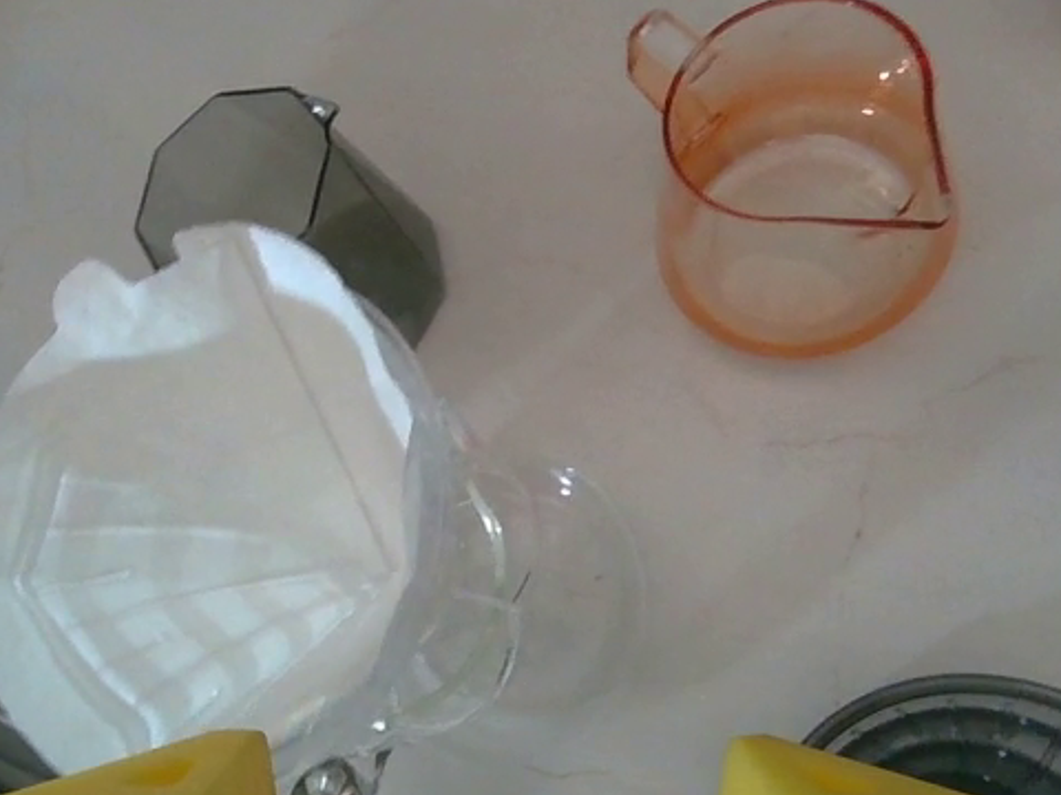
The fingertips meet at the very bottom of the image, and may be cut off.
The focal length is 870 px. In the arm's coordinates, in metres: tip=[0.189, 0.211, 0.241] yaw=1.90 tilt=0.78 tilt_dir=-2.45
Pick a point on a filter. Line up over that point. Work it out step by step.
Filter: at (180, 533)
Where the gripper would land: (714, 716)
Offset right in the picture ≈ -0.097 m
Offset up in the picture ≈ 0.043 m
Picture right, in the arm's axes = (cos(yaw), sin(yaw)) = (cos(1.90), sin(1.90)) = (-0.323, 0.946)
Picture up, in the arm's axes = (-sin(yaw), cos(yaw)) = (-0.946, -0.323)
Move = offset right · picture right + offset up · picture up = -0.097 · (-0.323, 0.946) + 0.043 · (-0.946, -0.323) = (-0.009, -0.106) m
Target = tip + move = (0.189, 0.211) + (-0.009, -0.106) = (0.180, 0.105) m
Distance to move = √((-0.009)² + (-0.106)²) = 0.106 m
Lined up already (within 0.02 m)? 0.106 ≥ 0.02, so no
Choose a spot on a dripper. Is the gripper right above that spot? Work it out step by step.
Dripper: at (224, 489)
Where the gripper would land: (714, 716)
Offset right in the picture ≈ -0.087 m
Offset up in the picture ≈ 0.053 m
Picture right, in the arm's axes = (cos(yaw), sin(yaw)) = (cos(1.90), sin(1.90)) = (-0.323, 0.946)
Picture up, in the arm's axes = (-sin(yaw), cos(yaw)) = (-0.946, -0.323)
Move = offset right · picture right + offset up · picture up = -0.087 · (-0.323, 0.946) + 0.053 · (-0.946, -0.323) = (-0.022, -0.099) m
Target = tip + move = (0.189, 0.211) + (-0.022, -0.099) = (0.167, 0.112) m
Distance to move = √((-0.022)² + (-0.099)²) = 0.101 m
Lined up (within 0.02 m)? 0.101 ≥ 0.02, so no
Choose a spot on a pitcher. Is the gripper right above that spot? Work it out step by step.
Pitcher: at (799, 179)
Where the gripper would land: (714, 716)
Offset right in the picture ≈ 0.044 m
Offset up in the picture ≈ 0.200 m
Picture right, in the arm's axes = (cos(yaw), sin(yaw)) = (cos(1.90), sin(1.90)) = (-0.323, 0.946)
Picture up, in the arm's axes = (-sin(yaw), cos(yaw)) = (-0.946, -0.323)
Move = offset right · picture right + offset up · picture up = 0.044 · (-0.323, 0.946) + 0.200 · (-0.946, -0.323) = (-0.203, -0.023) m
Target = tip + move = (0.189, 0.211) + (-0.203, -0.023) = (-0.014, 0.188) m
Distance to move = √((-0.203)² + (-0.023)²) = 0.204 m
Lined up (within 0.02 m)? 0.204 ≥ 0.02, so no
